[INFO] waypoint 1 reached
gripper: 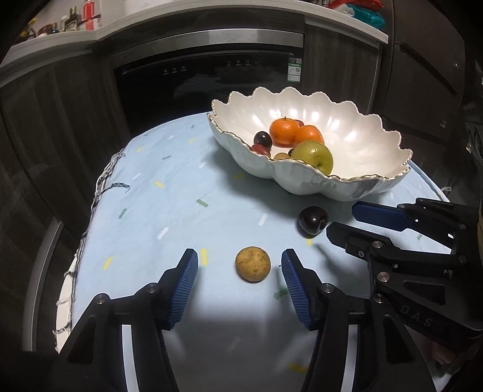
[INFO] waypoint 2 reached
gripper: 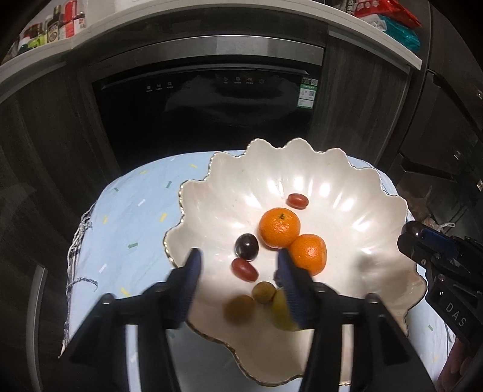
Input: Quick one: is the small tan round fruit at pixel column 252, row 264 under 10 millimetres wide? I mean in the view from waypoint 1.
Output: Nope.
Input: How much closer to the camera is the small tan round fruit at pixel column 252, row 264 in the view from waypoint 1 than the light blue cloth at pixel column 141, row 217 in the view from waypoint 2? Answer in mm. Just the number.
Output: 104
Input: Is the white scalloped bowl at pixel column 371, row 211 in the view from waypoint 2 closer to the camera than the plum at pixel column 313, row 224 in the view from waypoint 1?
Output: Nope.
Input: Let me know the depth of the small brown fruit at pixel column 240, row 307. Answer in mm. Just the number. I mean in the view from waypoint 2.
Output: 153
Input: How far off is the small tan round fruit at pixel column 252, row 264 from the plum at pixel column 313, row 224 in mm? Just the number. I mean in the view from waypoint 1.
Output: 66
